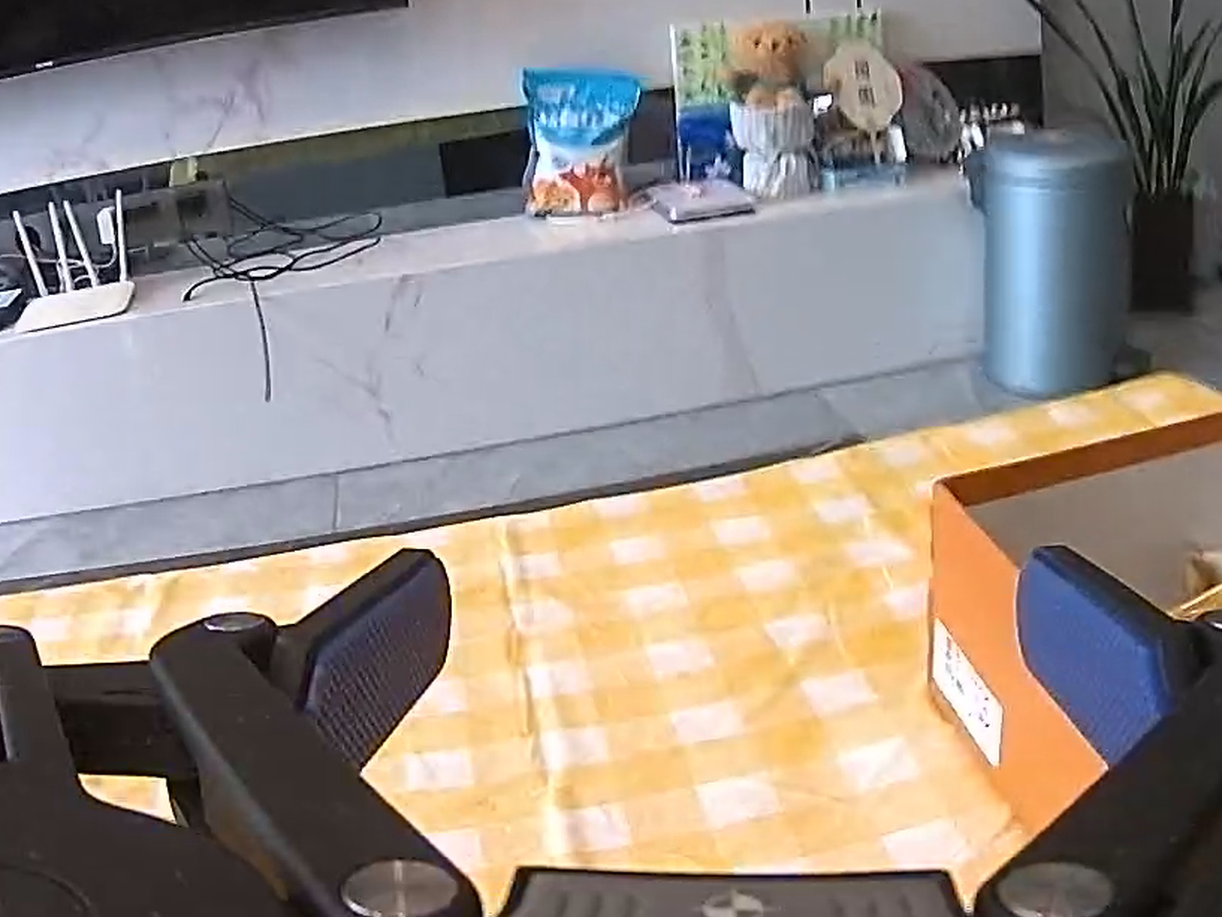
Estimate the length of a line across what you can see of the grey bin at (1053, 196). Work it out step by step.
Real span ≈ 22.2 cm
Edge pixels: (986, 264), (1127, 264)
Span in the image = 1127 - 986 = 141 px
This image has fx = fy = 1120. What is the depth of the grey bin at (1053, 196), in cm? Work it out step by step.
Depth = focal length × real span / span in the image = 1120 × 22.2 / 141 = 176.3 cm
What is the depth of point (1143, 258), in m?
1.973
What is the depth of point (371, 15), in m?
1.688
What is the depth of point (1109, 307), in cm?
168.4
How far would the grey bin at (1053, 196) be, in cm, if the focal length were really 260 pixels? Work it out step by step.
Depth = focal length × real span / span in the image = 260 × 22.2 / 141 = 40.9 cm
